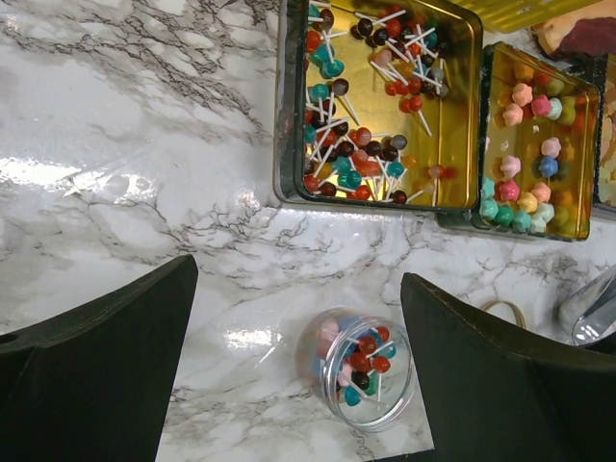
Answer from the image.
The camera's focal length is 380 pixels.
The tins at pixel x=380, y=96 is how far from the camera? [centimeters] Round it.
34 centimeters
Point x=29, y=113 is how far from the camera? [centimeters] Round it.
23 centimeters
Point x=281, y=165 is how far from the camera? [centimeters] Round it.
28 centimeters
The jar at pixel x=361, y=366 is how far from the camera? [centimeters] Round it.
29 centimeters
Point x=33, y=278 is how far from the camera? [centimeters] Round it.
24 centimeters
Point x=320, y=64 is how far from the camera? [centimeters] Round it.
31 centimeters
